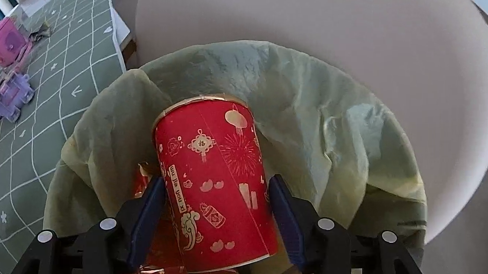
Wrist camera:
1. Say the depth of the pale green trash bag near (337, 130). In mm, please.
122 mm.
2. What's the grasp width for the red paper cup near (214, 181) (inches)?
About 1.9 in across.
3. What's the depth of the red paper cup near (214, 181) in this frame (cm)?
It's 9.7 cm away.
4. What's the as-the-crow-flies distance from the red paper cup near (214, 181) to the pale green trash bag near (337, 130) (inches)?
Around 3.2 in, point to point.
